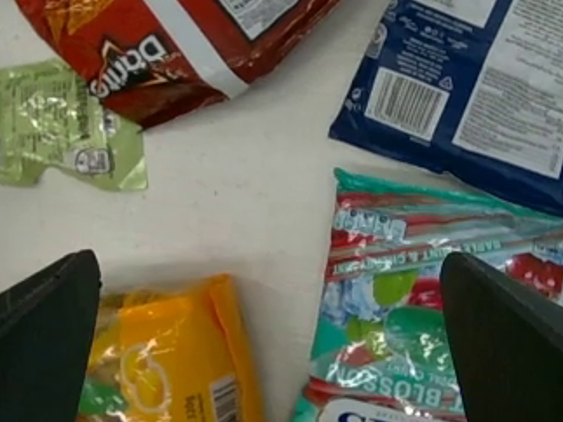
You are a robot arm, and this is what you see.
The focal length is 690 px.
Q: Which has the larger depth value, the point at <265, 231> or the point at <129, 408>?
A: The point at <265, 231> is deeper.
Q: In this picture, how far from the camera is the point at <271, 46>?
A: Depth: 14.3 inches.
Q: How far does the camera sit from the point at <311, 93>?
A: It's about 15.6 inches away.
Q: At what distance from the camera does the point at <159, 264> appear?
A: Around 16.7 inches.
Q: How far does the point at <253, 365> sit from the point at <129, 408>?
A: Estimated: 3.5 inches.
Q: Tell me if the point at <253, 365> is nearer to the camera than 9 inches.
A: No.
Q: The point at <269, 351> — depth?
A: The camera is 16.3 inches from the point at <269, 351>.
